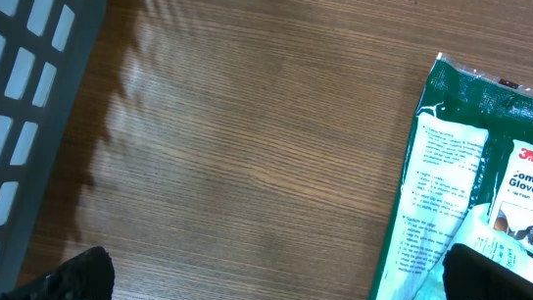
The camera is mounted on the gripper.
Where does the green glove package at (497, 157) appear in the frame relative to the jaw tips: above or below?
above
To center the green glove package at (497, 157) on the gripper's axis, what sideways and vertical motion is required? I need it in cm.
right 16.0 centimetres and down 3.3 centimetres
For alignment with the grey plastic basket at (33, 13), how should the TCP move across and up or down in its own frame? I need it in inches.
left 5.1 inches and up 2.5 inches
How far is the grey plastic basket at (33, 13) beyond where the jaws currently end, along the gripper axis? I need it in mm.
109 millimetres
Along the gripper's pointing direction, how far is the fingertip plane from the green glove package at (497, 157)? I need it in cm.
13.6 centimetres
